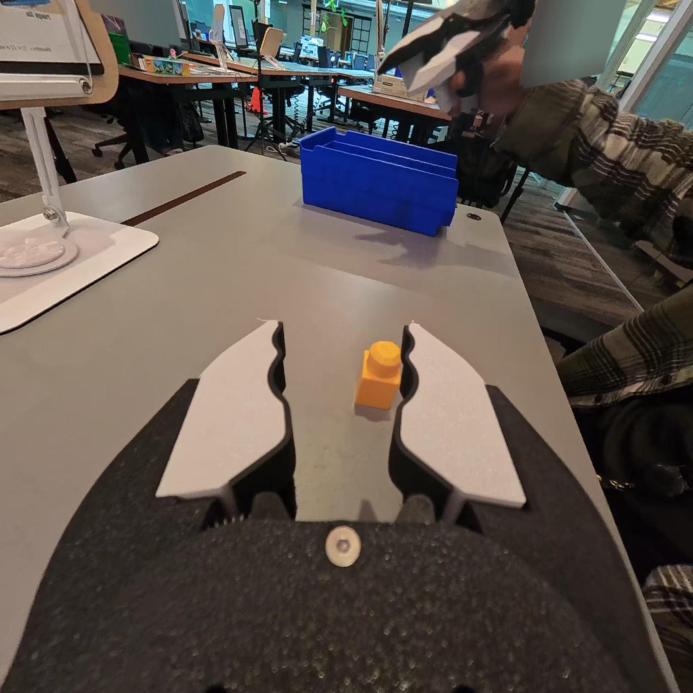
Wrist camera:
**Question:** Can you tell if the blue bin at (378,187) is more than 30 centimeters away from the camera? Answer yes or no.
**Answer:** yes

**Question:** What is the depth value of the spot at (553,203), in centimeters?
**Answer:** 380.9

**Question:** The spot at (446,101) is how far from the camera, in centimeters?
**Answer:** 36.0

**Question:** When you look at this picture and think about how far things are from the camera, which would you say is nearer, the spot at (483,462) or the spot at (309,166)?
**Answer:** spot at (483,462)

**Question:** Between the spot at (672,510) and the spot at (250,265), how much farther out is the latter, in centimeters?
**Answer:** 14.7

**Question:** Please report the distance between the lens and the spot at (501,330). Measure in centimeters.
**Answer:** 36.9

**Question:** I want to know how far the blue bin at (378,187) is from the spot at (553,203). Measure in centimeters.
**Answer:** 452.9

**Question:** Judging from the image, how far is the spot at (672,510) from the spot at (250,265), in centimeters?
**Answer:** 49.0

